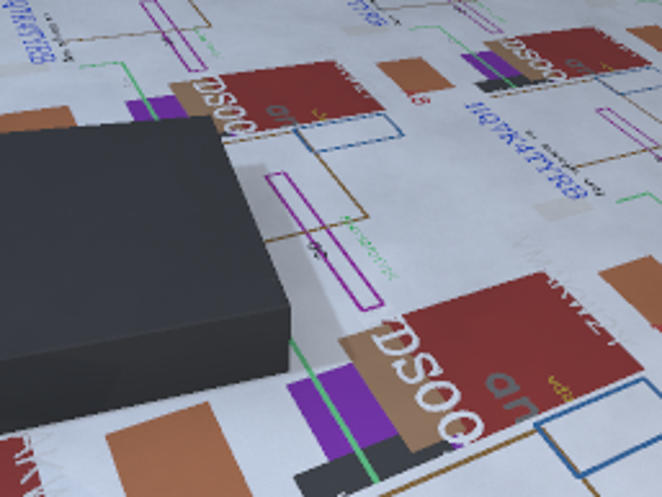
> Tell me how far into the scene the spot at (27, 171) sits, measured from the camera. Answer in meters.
That's 0.322 meters.
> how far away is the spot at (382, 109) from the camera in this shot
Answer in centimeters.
I'd say 45.9 centimeters.
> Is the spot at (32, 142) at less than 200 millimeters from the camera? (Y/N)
N
